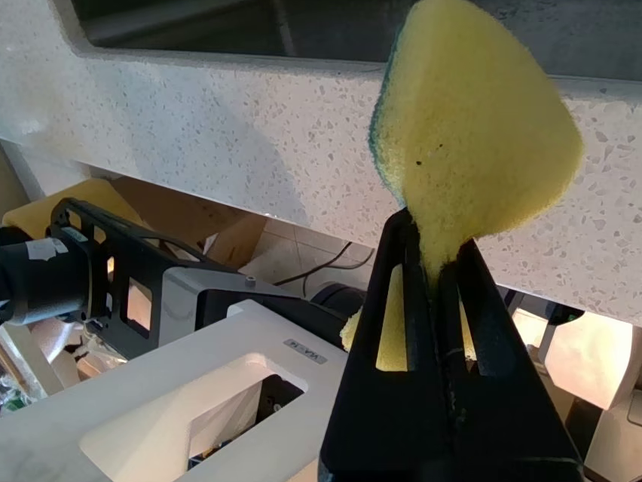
Input: How far back from the lens is the spot at (293, 444)?
A: 12in
B: 26in
Output: A
Input: What depth does the camera see the yellow-green sponge located at (475, 124) at?
A: 9in
B: 3in
C: 5in
Output: C
Input: Which is closer: the spot at (144, 254), the spot at (637, 433)?
A: the spot at (637, 433)
B: the spot at (144, 254)
Output: B
Input: The spot at (144, 254) is how far from the spot at (505, 148)?
A: 9in
B: 38in
C: 18in
Output: C
Input: How far does the spot at (637, 433) sit from the yellow-green sponge located at (475, 124)?
A: 87in
B: 47in
Output: B
Input: Say whether the spot at (329, 383) sits closer to the lens than the spot at (505, 148) does.
A: No
B: Yes
Output: A
Input: Is the spot at (140, 415) nearer to the camera than the spot at (521, 78), or the other way round?
A: the spot at (140, 415)
B: the spot at (521, 78)
Output: B
